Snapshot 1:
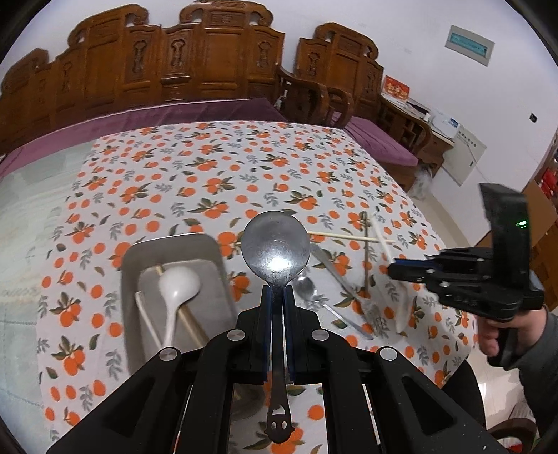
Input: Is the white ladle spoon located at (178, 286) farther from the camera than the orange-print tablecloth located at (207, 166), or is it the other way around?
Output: orange-print tablecloth
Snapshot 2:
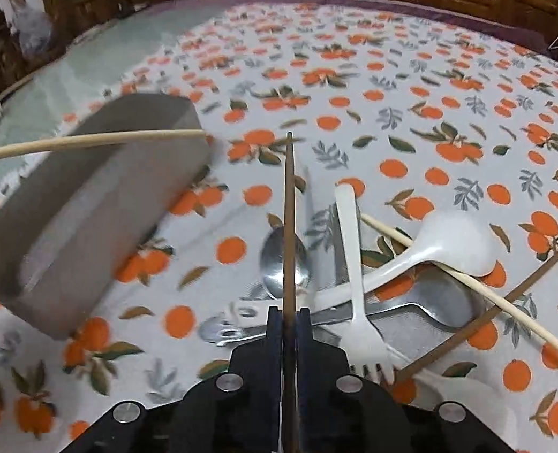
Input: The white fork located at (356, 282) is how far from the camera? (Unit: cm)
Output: 17.3
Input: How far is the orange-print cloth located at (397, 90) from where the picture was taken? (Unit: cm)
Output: 31.2
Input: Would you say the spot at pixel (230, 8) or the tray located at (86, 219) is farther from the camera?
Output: spot at pixel (230, 8)
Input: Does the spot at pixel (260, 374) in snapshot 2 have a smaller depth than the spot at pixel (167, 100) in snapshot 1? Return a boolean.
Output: True
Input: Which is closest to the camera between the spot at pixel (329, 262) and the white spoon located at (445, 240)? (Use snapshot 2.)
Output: white spoon located at (445, 240)
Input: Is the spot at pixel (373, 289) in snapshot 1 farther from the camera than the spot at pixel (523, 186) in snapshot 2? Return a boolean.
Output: True
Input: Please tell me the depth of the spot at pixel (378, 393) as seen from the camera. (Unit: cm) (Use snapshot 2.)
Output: 7.3
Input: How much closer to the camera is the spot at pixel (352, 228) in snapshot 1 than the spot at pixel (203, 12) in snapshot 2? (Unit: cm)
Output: 24.2
